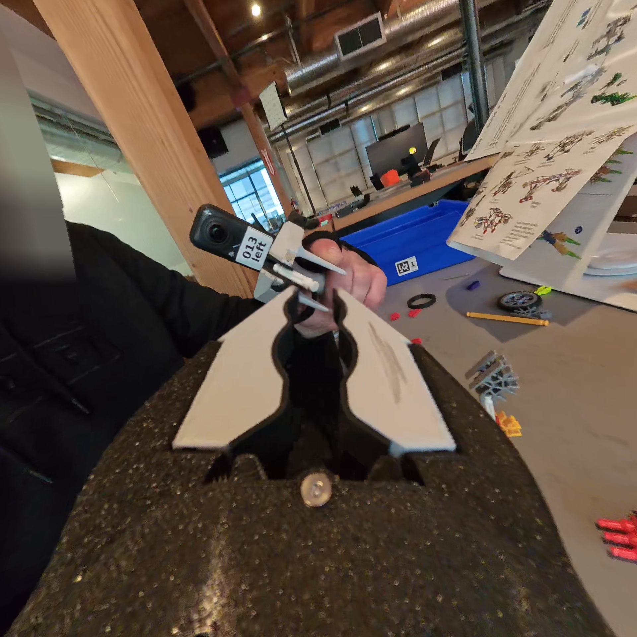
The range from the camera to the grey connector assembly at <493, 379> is 18.0 cm.
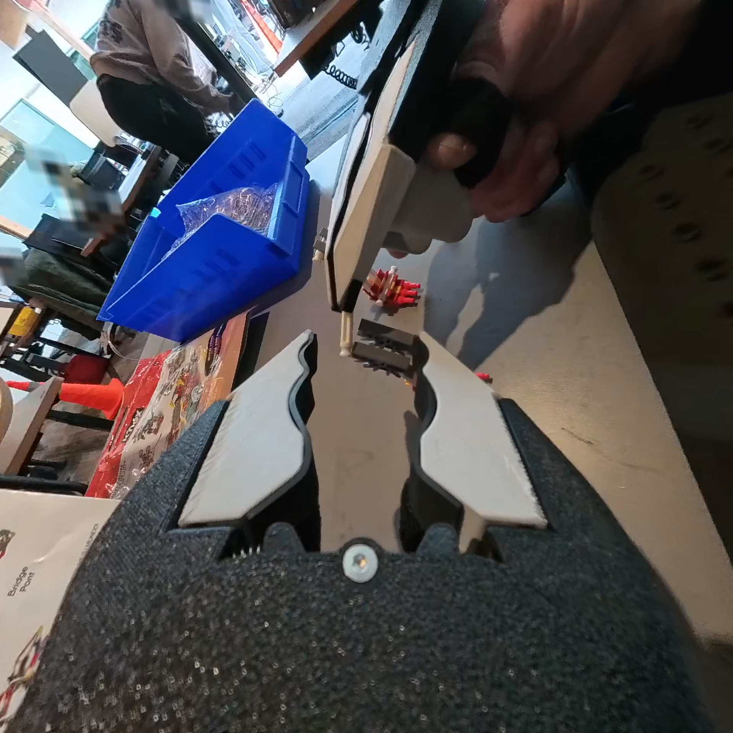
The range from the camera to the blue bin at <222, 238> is 29.6 cm.
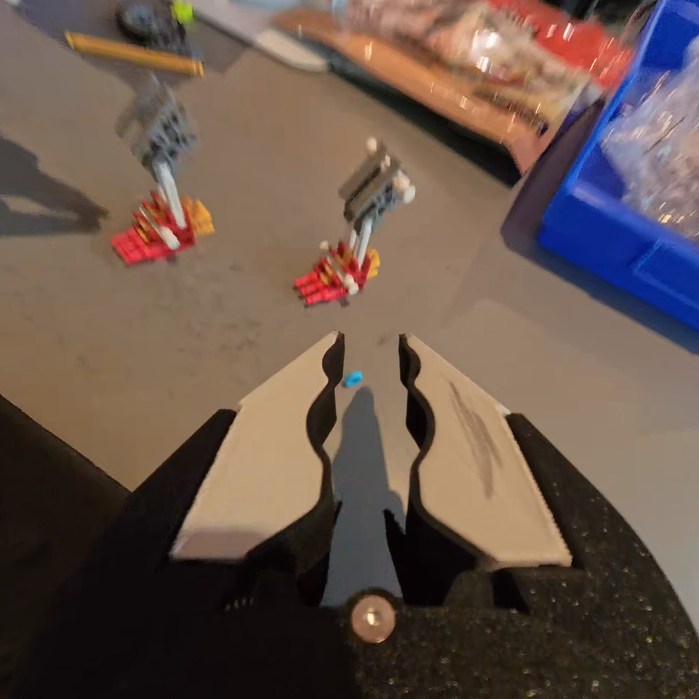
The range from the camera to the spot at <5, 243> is 20.7 cm.
